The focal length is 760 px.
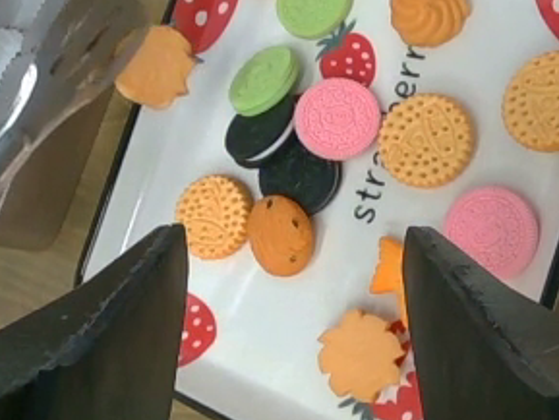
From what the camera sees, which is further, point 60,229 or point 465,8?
point 60,229

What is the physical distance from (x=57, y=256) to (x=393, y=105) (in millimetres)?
243

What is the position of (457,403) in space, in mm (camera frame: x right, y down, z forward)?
(24, 26, 104)

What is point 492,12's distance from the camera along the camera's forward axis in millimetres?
370

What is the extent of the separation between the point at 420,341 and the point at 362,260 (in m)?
0.251

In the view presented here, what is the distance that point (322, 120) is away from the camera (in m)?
0.392

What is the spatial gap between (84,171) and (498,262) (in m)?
0.277

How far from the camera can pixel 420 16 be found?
37.9 centimetres

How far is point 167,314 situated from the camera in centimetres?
12.9

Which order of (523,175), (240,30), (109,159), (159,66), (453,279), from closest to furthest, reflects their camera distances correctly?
(453,279) → (523,175) → (159,66) → (240,30) → (109,159)

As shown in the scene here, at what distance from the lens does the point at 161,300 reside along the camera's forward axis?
12.3 cm

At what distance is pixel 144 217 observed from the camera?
18.03 inches

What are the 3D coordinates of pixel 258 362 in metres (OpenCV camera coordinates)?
(-0.011, 0.081, 0.407)

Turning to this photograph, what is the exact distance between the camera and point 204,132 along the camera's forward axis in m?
0.446

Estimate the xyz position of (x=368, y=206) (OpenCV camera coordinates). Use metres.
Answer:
(0.046, -0.002, 0.387)

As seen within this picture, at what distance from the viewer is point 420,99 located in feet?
1.217

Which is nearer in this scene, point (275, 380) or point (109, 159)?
point (275, 380)

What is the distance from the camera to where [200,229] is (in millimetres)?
424

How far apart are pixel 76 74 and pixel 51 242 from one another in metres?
0.171

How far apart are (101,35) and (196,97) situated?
0.094m

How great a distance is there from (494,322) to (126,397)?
0.161 ft

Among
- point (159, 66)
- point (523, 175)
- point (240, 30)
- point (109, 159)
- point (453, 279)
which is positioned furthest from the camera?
point (109, 159)

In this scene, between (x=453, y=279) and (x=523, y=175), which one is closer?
(x=453, y=279)
